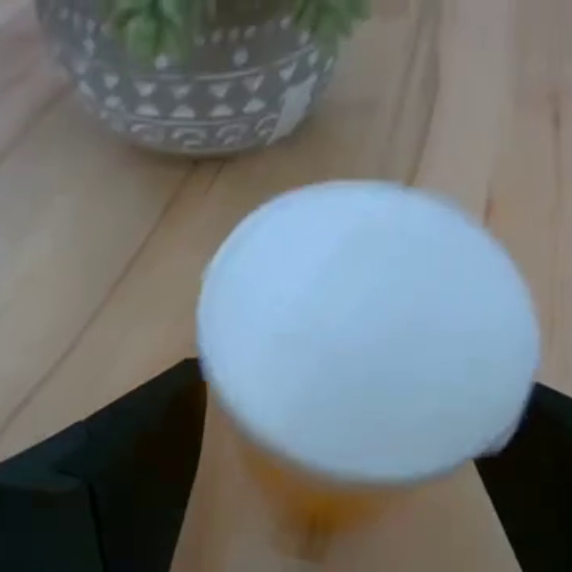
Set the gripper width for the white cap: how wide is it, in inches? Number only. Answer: 1.8
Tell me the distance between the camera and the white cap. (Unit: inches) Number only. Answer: 2.6
